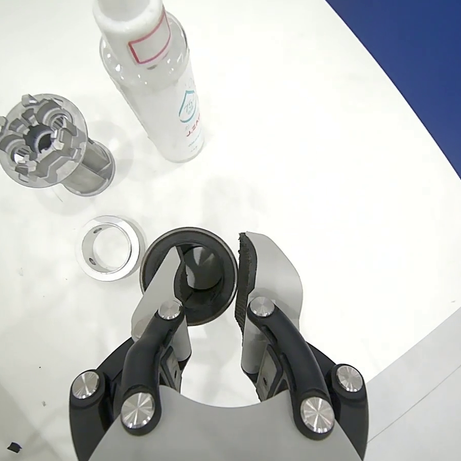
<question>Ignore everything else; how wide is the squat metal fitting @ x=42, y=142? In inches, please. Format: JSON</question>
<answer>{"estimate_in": 2.1}</answer>
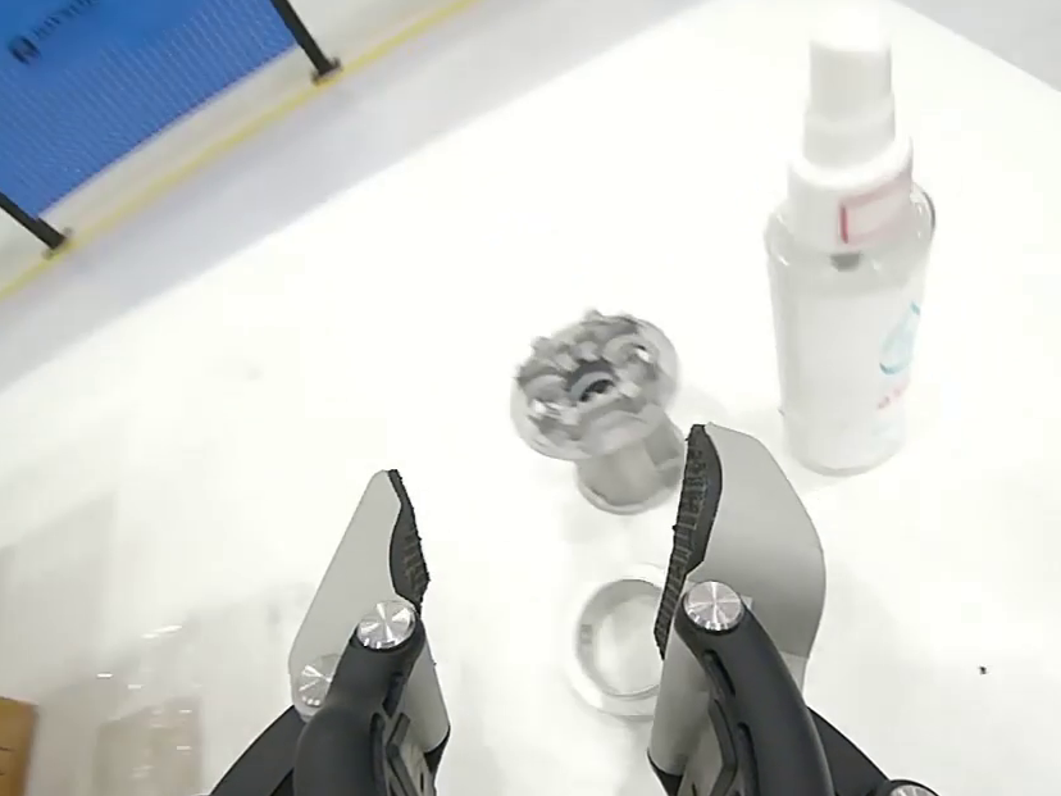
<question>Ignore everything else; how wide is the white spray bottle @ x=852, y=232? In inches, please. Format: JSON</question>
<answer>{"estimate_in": 1.5}</answer>
